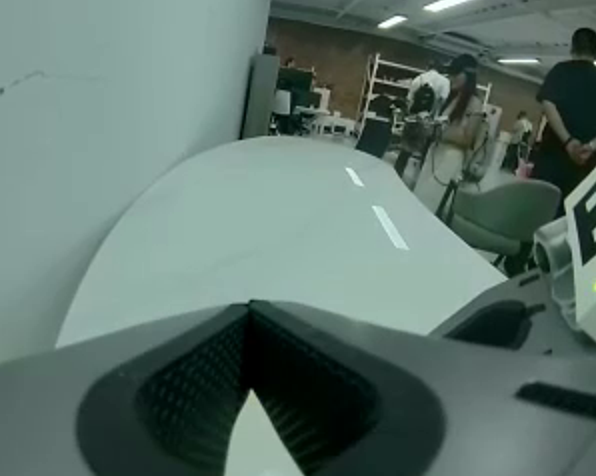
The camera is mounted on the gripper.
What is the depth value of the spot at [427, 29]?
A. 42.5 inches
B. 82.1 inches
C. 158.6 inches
C
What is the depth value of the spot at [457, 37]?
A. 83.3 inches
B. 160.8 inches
B
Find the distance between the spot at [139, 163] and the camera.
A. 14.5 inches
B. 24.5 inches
A
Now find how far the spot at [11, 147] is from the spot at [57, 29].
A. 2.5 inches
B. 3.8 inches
B
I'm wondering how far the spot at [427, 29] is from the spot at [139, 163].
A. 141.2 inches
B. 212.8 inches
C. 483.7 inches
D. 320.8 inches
B
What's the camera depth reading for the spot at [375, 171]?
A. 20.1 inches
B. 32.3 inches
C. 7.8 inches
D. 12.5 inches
B
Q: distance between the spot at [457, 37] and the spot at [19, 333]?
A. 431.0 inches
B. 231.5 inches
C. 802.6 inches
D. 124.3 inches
B
